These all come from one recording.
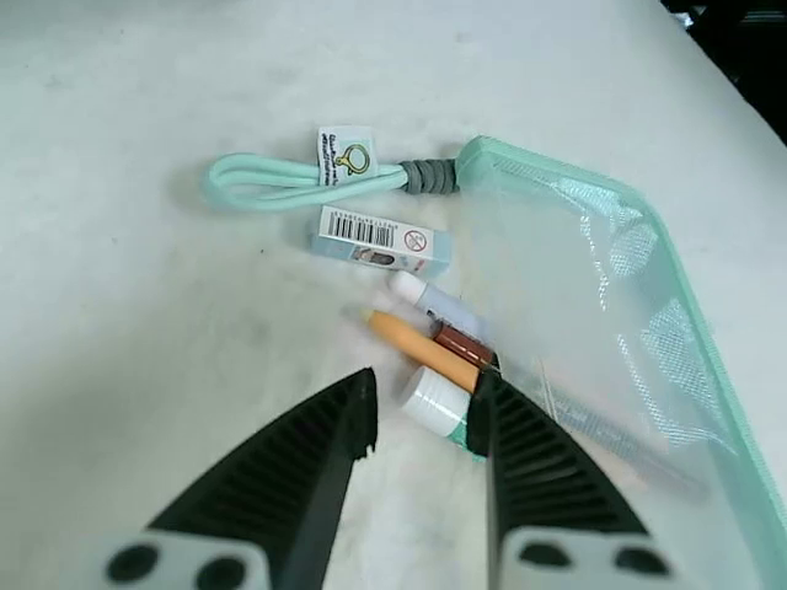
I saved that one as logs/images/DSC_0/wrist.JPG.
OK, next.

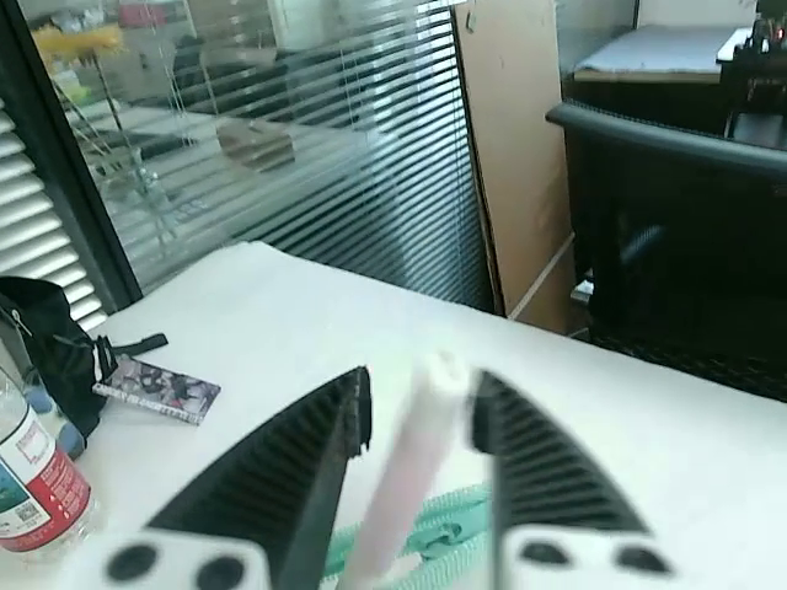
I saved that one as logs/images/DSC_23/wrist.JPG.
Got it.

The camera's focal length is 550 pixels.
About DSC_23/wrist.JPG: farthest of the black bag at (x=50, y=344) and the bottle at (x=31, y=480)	the black bag
